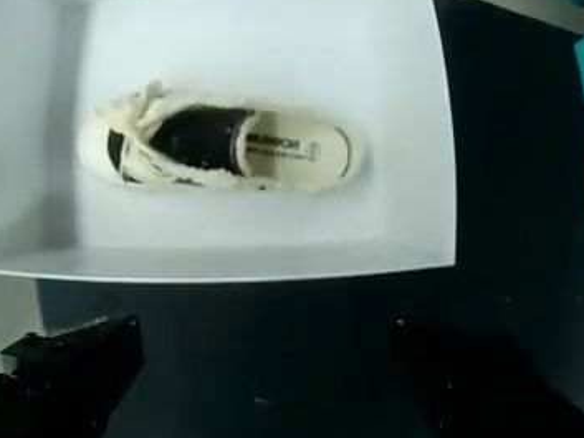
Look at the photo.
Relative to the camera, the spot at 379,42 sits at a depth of 31.8 cm.
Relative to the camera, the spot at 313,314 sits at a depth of 35.3 cm.
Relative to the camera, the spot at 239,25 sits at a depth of 32.4 cm.
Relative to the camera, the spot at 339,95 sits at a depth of 34.0 cm.
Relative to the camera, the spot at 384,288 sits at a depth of 35.9 cm.
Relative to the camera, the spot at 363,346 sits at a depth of 36.1 cm.
